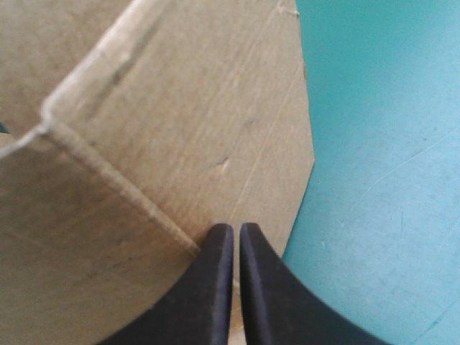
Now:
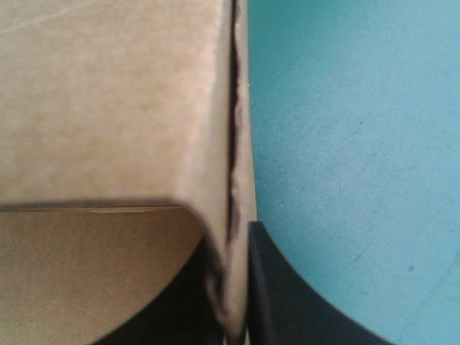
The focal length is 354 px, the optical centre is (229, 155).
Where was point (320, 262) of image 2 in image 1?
[377, 328]
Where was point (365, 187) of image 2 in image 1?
[437, 224]
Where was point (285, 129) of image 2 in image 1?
[326, 152]
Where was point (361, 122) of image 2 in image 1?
[424, 142]
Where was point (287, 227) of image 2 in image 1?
[328, 275]
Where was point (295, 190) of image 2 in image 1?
[339, 226]
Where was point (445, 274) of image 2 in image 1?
out of view
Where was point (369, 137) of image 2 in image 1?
[437, 160]
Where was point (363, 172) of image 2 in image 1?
[432, 205]
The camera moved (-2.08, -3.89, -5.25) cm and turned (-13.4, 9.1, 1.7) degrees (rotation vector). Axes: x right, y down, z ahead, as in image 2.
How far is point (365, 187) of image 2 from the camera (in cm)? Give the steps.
In image 1: (437, 224)
Lens distortion: small
With the camera's turn undone = (437, 224) rotated by (13.4, -9.1, -1.7) degrees = (365, 133)
Shift in y = 133 − 187 = -54 px
Pixels from centre = 133 − 155 = -22 px
Depth = (focal length × move down − pixels from centre × move ahead) ÷ shift = (354 × (-3.89) − (-22) × (-5.25)) ÷ (-54) = (-1377.06 − 115.5) ÷ (-54) = -1492.56 ÷ (-54) = 27.6 cm
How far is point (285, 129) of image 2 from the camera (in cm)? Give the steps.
In image 1: (326, 152)
Lens distortion: small
With the camera's turn undone = (326, 152) rotated by (13.4, -9.1, -1.7) degrees = (268, 67)
Shift in y = 67 − 129 = -62 px
Pixels from centre = 67 − 155 = -88 px
Depth = (focal length × move down − pixels from centre × move ahead) ÷ shift = (354 × (-3.89) − (-88) × (-5.25)) ÷ (-62) = (-1377.06 − 462) ÷ (-62) = -1839.06 ÷ (-62) = 29.7 cm
